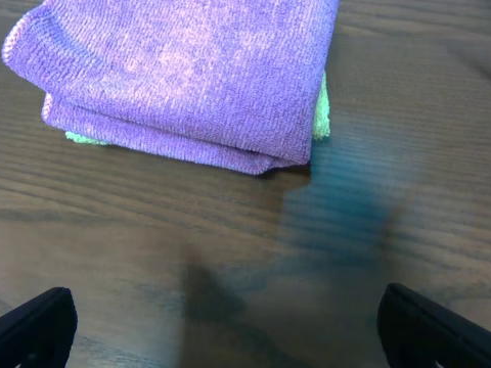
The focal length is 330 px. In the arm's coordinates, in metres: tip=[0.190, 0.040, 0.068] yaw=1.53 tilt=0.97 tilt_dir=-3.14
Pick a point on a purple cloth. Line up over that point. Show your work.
Purple cloth: pixel (180, 80)
Where the gripper would land: (228, 331)
Error right in the image ≈ -0.018 m
Error up in the image ≈ 0.097 m
Image right, in the arm's axes = (cos(yaw), sin(yaw)) = (cos(1.53), sin(1.53)) = (0.041, 0.999)
Image up, in the arm's axes = (-sin(yaw), cos(yaw)) = (-0.999, 0.041)
Move = error right · image right + error up · image up = -0.018 · (0.041, 0.999) + 0.097 · (-0.999, 0.041) = (-0.098, -0.014) m
Goal = tip + move = (0.190, 0.040) + (-0.098, -0.014) = (0.092, 0.026) m
Distance to move = √((-0.098)² + (-0.014)²) = 0.099 m
Lined up before the move (within 0.02 m)? 0.099 ≥ 0.02, so no
